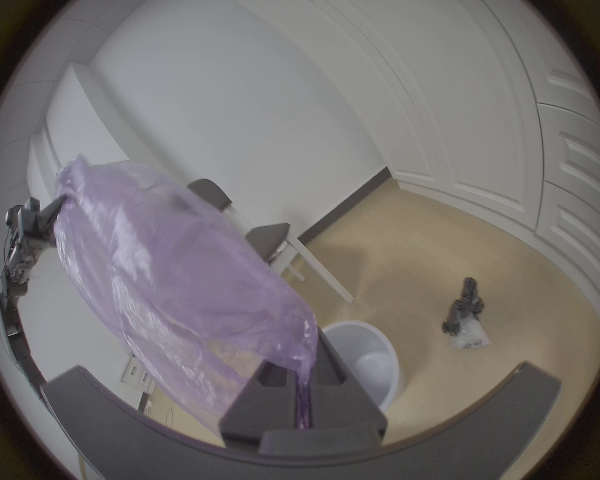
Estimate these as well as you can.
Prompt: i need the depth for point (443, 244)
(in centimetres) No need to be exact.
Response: It's about 50 centimetres away.

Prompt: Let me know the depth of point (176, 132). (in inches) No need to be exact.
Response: The depth is 30 inches.

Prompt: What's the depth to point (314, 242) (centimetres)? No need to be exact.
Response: I'd say 117 centimetres.

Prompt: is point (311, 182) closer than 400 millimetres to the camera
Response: nope

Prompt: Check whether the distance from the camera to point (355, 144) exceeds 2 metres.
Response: nope

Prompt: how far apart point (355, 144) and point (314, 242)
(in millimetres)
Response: Close to 739 millimetres.

